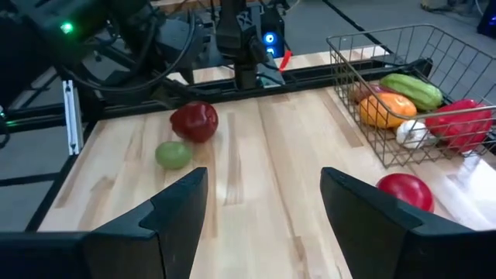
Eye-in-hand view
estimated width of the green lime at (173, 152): 6.0 cm
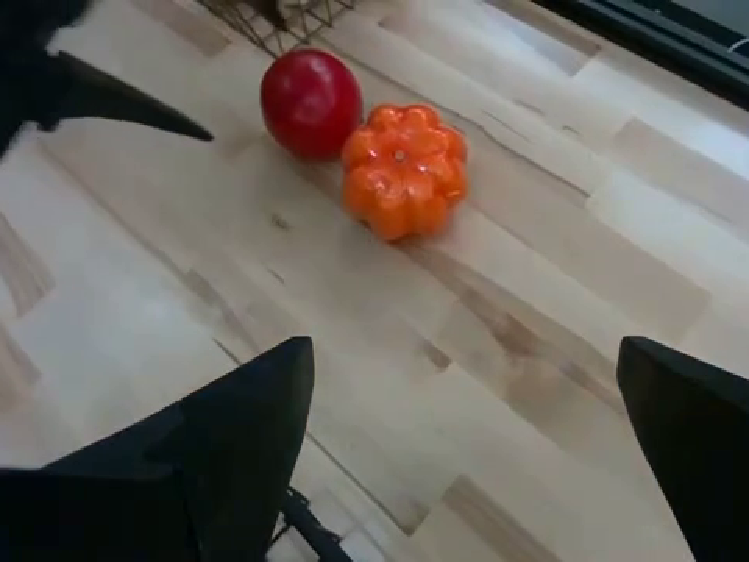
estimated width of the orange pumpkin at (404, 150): 7.0 cm
